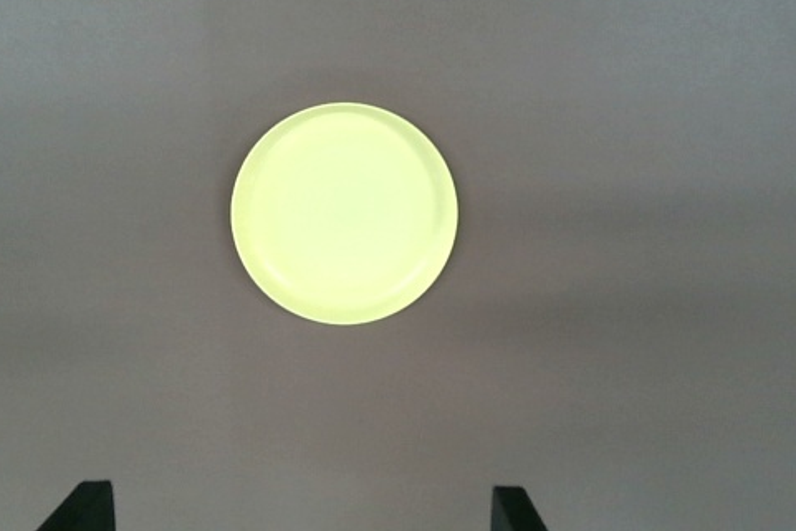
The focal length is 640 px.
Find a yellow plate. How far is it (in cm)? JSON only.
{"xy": [345, 200], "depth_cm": 53.7}
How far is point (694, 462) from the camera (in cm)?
61.1
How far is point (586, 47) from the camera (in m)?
0.508
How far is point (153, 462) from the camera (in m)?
0.603
